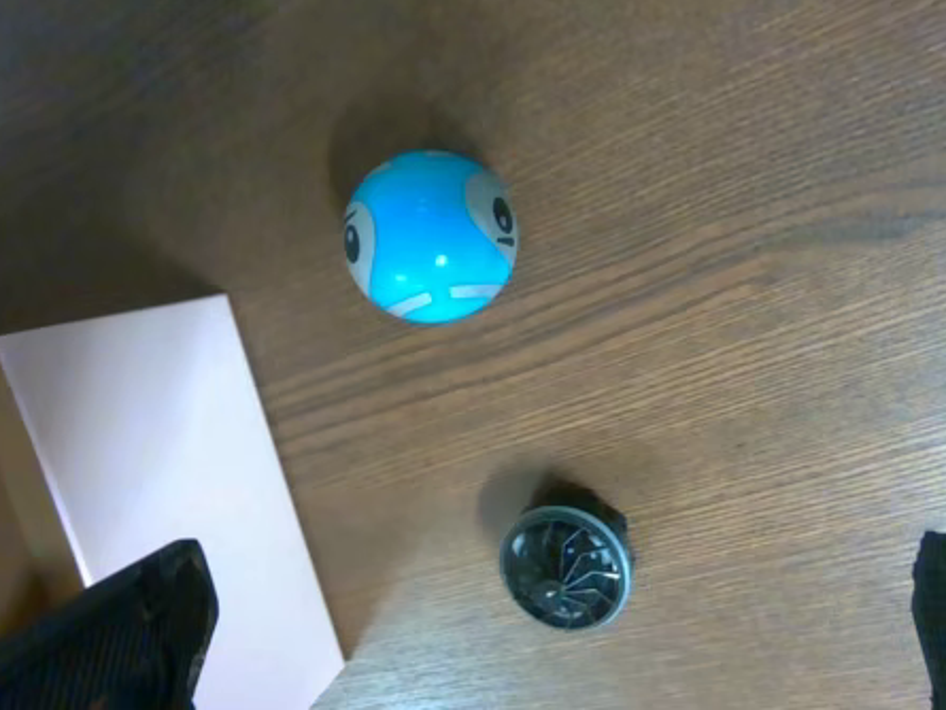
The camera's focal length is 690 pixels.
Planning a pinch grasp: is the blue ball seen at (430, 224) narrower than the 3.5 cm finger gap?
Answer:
no
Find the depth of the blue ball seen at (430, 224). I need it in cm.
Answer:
22 cm
